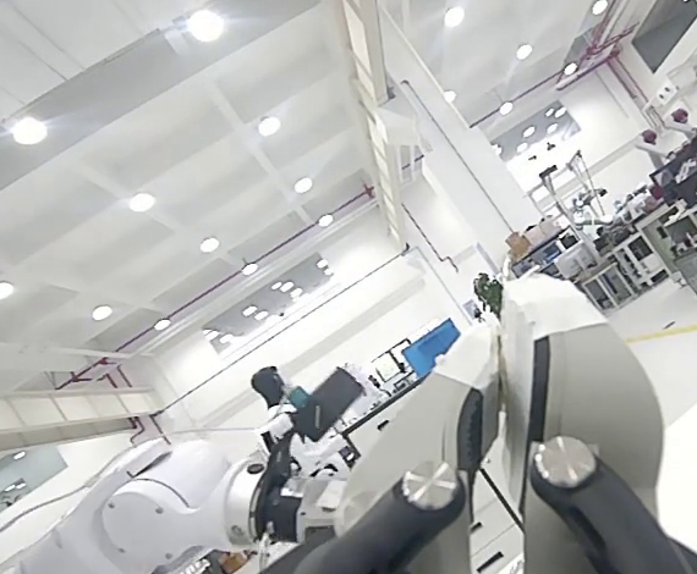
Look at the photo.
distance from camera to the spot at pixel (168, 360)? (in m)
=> Approx. 7.58 m.
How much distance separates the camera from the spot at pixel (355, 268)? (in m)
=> Approx. 7.26 m.
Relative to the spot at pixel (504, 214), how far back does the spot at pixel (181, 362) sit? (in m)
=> Approx. 1.86 m.
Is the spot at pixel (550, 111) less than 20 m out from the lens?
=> Yes.
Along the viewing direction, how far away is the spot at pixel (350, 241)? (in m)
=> Approx. 7.32 m.
